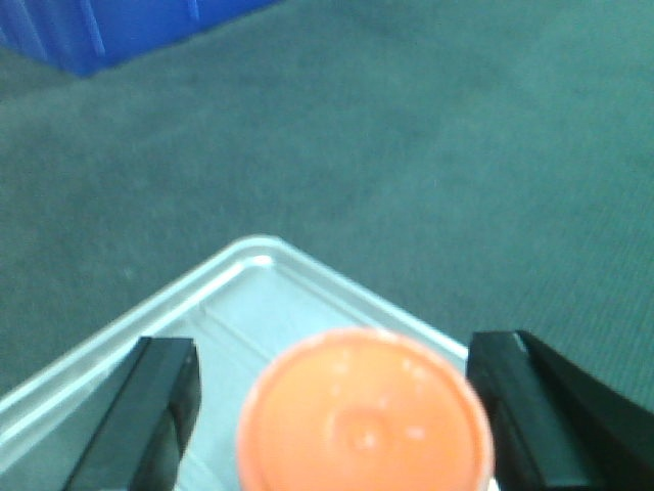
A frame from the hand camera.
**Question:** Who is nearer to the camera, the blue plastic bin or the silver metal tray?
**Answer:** The silver metal tray.

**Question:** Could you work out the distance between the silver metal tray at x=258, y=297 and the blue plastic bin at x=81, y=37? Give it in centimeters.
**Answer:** 29.5 centimetres.

